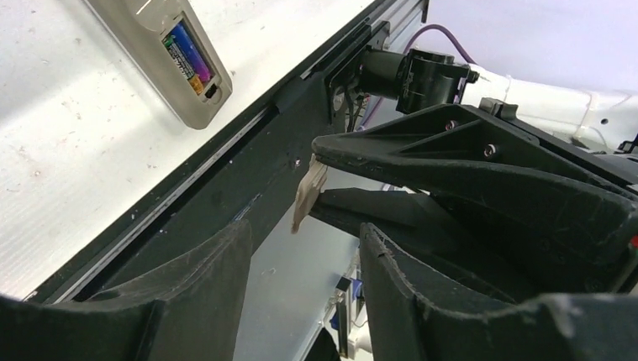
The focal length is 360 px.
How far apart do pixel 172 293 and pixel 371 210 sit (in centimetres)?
12.1

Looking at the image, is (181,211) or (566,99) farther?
(566,99)

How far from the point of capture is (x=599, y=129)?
16.32 inches

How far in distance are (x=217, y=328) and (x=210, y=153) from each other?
0.23 m

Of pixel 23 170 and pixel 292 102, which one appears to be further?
pixel 292 102

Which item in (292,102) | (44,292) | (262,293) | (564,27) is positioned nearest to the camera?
(44,292)

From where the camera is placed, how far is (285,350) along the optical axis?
642 millimetres

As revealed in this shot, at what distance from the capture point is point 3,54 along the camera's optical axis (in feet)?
0.53

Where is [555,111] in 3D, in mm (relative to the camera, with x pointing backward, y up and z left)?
(-419, 80, -273)

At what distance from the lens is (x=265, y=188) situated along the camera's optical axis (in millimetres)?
395

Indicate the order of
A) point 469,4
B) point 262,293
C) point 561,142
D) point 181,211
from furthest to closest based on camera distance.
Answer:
point 469,4
point 262,293
point 181,211
point 561,142

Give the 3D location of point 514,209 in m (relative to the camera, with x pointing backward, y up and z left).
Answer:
(-0.136, -0.011, -0.073)

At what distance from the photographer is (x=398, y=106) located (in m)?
0.48

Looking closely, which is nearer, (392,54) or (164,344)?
(164,344)

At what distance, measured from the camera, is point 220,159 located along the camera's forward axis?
32.3cm

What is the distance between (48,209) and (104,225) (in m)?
0.04

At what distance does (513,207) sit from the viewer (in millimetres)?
136

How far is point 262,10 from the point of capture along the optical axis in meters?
0.30

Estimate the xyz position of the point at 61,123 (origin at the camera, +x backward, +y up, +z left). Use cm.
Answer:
(-19.1, 3.0, 13.7)

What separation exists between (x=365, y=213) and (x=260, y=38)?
0.21 m

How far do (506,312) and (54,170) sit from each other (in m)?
0.23

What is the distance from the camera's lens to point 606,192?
0.12m

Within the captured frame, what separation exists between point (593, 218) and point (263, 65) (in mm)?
280
